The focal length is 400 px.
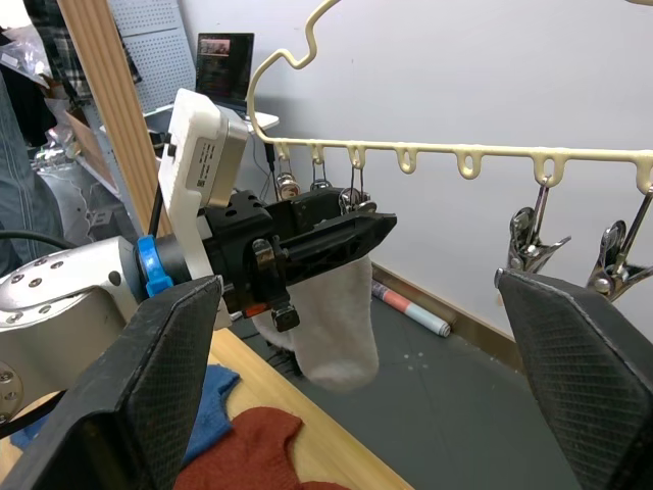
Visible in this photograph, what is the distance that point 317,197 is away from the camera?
22.6 centimetres

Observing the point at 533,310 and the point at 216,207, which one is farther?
the point at 216,207

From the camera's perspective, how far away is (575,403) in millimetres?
73

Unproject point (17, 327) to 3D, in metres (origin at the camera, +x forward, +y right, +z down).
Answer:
(0.158, -0.124, 0.034)

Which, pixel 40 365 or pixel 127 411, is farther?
pixel 40 365

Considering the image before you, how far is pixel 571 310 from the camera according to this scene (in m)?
0.07

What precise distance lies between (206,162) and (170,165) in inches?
0.75

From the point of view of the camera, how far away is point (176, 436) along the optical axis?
7.4 cm

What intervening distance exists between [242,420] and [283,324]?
21.6cm

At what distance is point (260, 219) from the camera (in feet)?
0.60

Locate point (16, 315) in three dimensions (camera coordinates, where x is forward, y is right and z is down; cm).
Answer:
(16.3, -12.8, 3.0)

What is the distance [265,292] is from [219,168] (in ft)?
0.20

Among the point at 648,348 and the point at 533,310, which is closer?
the point at 648,348

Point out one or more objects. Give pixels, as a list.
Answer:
- light grey sock (332,321)

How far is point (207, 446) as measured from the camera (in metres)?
0.34

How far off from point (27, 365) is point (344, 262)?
14.6cm

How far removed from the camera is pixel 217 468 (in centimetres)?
32.6

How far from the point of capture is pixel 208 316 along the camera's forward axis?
0.10m
